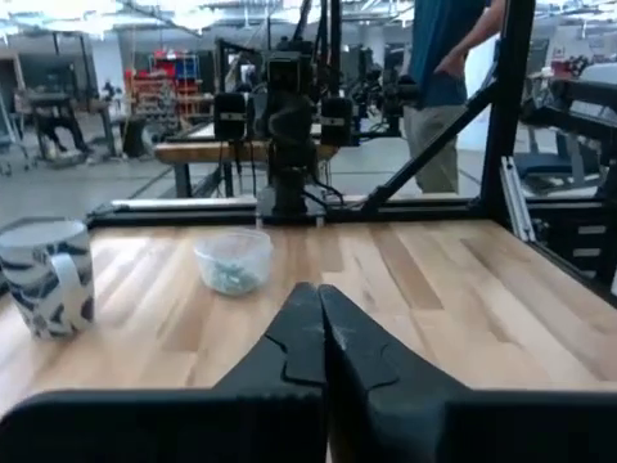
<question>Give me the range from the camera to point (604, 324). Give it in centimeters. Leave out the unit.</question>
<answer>43.8</answer>
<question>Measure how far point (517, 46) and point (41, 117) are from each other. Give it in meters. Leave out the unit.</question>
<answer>5.110</answer>
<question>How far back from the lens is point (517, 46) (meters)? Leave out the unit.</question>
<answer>0.660</answer>
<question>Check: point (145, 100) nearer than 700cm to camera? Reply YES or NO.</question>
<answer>YES</answer>
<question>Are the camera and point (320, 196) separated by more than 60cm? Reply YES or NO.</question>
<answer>YES</answer>
